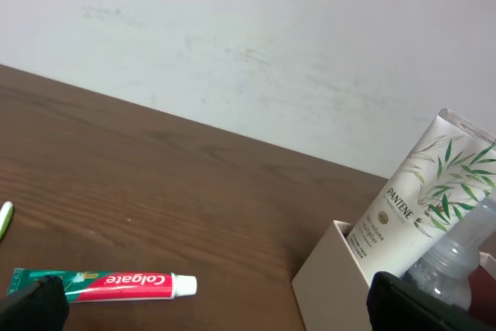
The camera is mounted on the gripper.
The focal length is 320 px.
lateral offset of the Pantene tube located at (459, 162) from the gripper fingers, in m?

0.165m to the right, more or less.

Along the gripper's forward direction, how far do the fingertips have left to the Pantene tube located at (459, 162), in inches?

4.8in in the pointing direction.

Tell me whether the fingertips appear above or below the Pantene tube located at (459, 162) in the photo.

The fingertips appear below the Pantene tube located at (459, 162) in the photo.

